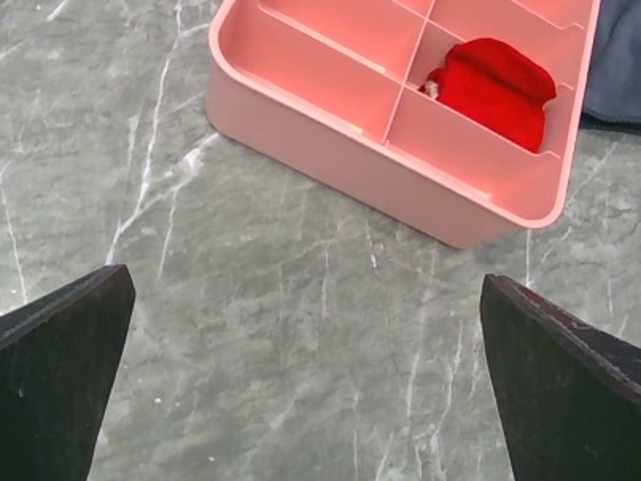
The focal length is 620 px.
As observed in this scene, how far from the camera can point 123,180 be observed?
383mm

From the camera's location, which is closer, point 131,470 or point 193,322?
point 131,470

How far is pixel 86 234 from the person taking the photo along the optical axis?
0.37 m

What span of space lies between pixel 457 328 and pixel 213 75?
0.758ft

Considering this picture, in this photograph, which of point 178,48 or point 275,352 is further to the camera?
point 178,48

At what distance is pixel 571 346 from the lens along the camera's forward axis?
96mm

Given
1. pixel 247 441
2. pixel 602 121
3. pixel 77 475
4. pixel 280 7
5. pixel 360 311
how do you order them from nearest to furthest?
pixel 77 475 < pixel 247 441 < pixel 360 311 < pixel 280 7 < pixel 602 121

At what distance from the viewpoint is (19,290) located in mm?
346

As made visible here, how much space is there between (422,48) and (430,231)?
0.13m

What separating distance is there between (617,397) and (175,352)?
313 millimetres

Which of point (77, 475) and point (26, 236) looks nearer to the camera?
point (77, 475)

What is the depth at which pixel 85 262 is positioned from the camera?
362mm

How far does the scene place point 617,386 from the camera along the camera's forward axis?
0.08m

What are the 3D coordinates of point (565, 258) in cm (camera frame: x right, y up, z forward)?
(18.9, -1.4, 47.7)

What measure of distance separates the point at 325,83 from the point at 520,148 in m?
0.14

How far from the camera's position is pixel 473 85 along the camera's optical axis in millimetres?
417

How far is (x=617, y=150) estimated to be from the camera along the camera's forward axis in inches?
20.89

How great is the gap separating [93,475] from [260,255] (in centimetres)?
15.4

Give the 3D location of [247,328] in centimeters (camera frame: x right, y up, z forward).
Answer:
(-4.4, -5.3, 38.2)

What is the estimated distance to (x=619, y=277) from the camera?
489 millimetres

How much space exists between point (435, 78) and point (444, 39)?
0.03 m

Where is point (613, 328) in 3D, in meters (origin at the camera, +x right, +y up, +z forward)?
(0.223, -0.067, 0.472)

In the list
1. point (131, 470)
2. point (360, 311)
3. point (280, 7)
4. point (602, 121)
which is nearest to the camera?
point (131, 470)
